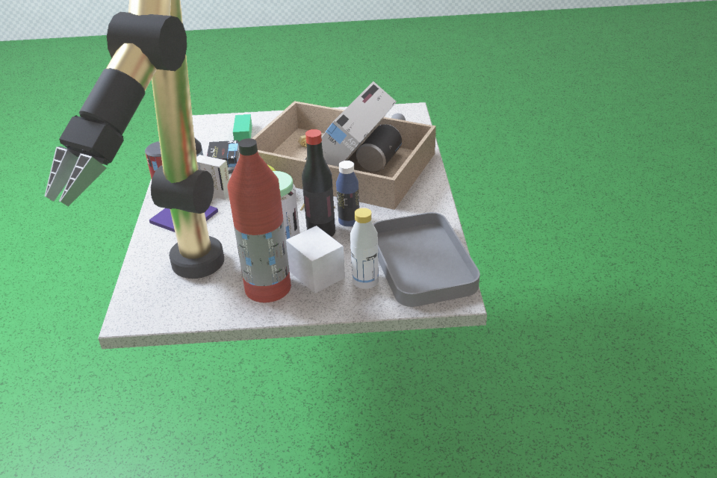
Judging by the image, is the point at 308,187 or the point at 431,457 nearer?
the point at 308,187

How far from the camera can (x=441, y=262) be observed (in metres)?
1.415

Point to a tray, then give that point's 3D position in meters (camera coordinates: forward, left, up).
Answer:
[425,260], at (1.422, -0.131, -0.042)

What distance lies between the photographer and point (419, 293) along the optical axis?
4.273 ft

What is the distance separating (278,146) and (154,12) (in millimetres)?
756

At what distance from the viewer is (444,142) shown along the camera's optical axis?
3.261 meters

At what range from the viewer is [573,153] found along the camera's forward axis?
314.3 cm

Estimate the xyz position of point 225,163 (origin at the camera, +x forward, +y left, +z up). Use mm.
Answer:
(1596, 292, 165)

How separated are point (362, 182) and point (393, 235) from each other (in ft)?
0.497

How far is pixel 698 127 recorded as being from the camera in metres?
3.291

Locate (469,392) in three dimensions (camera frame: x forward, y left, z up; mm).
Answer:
(2084, -318, -441)

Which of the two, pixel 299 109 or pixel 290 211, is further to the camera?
pixel 299 109

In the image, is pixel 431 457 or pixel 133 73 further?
pixel 431 457

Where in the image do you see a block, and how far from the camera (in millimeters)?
(242,127), 1833 millimeters

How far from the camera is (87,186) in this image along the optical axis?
3.332 ft

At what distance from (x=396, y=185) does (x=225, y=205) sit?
15.07 inches

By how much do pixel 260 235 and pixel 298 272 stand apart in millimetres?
155

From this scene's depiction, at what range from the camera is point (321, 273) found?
134.3 cm

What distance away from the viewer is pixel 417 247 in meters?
1.456
